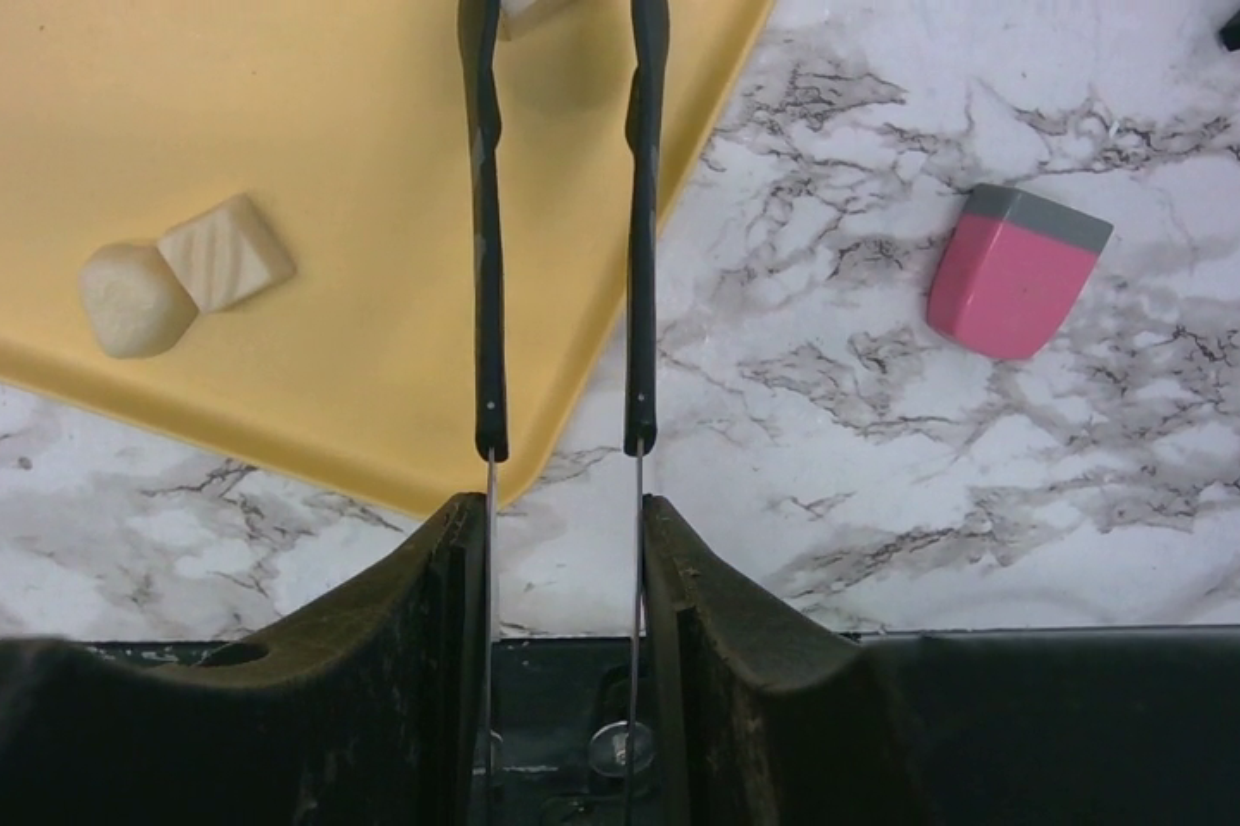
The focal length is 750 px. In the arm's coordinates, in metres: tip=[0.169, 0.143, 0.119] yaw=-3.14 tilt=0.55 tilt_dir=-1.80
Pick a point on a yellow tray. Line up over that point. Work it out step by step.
Yellow tray: at (68, 121)
Going straight down, the gripper lands at: (532, 369)
Error right in the picture ≈ -0.124 m
Error up in the picture ≈ 0.078 m
Picture right, in the arm's axes = (cos(yaw), sin(yaw)) = (cos(-3.14), sin(-3.14)) = (-1.000, -0.002)
Picture up, in the arm's axes = (-sin(yaw), cos(yaw)) = (0.002, -1.000)
Move = error right × picture right + error up × picture up = -0.124 × (-1.000, -0.002) + 0.078 × (0.002, -1.000) = (0.124, -0.078) m
New position = tip + move = (0.169, 0.143) + (0.124, -0.078) = (0.293, 0.065) m
Distance to move = √(0.124² + (-0.078)²) = 0.146 m
Lined up before the move (within 0.02 m)? 0.146 ≥ 0.02, so no
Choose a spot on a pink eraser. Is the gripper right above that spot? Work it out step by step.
Pink eraser: at (1025, 245)
Going straight down, the gripper lands at: (532, 369)
Error right in the picture ≈ 0.158 m
Error up in the picture ≈ 0.039 m
Picture right, in the arm's axes = (cos(yaw), sin(yaw)) = (cos(-3.14), sin(-3.14)) = (-1.000, -0.002)
Picture up, in the arm's axes = (-sin(yaw), cos(yaw)) = (0.002, -1.000)
Move = error right × picture right + error up × picture up = 0.158 × (-1.000, -0.002) + 0.039 × (0.002, -1.000) = (-0.158, -0.039) m
New position = tip + move = (0.169, 0.143) + (-0.158, -0.039) = (0.011, 0.104) m
Distance to move = √((-0.158)² + (-0.039)²) = 0.163 m
Lined up (within 0.02 m)? 0.163 ≥ 0.02, so no
